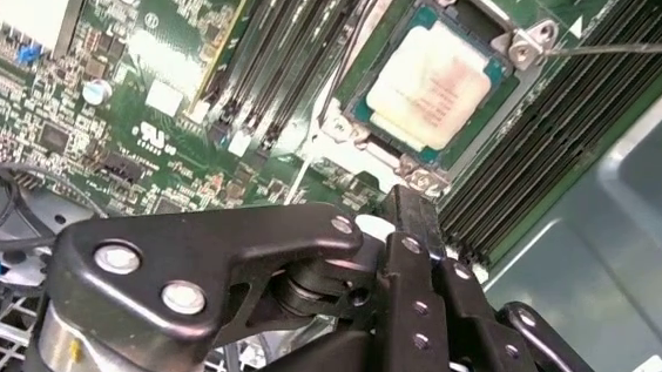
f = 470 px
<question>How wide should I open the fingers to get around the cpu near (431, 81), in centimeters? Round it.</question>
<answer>roughly 4 centimeters</answer>
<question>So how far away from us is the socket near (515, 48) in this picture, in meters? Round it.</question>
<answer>roughly 0.19 meters</answer>
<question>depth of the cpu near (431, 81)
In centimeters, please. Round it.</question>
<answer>roughly 20 centimeters</answer>
